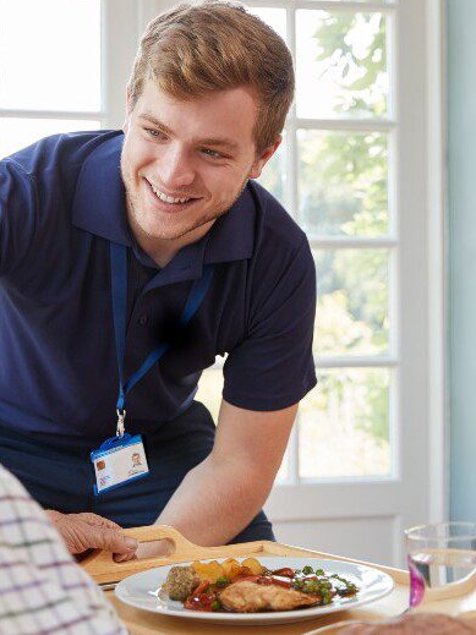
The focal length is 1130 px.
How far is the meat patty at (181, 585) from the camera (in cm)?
139.5
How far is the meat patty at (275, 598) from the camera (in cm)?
131.6
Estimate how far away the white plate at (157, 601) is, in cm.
140.5
